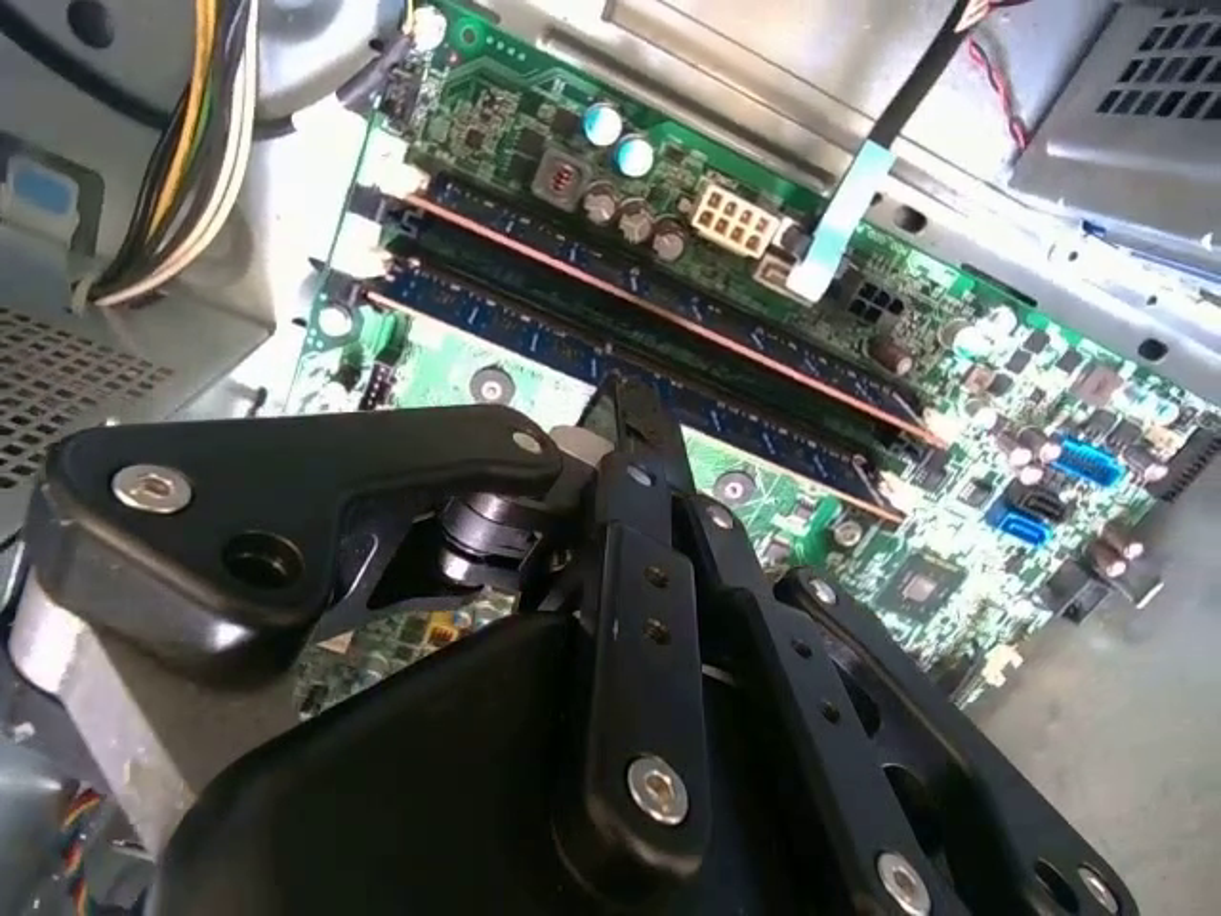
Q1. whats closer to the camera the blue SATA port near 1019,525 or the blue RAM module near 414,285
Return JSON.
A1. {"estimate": "blue RAM module"}

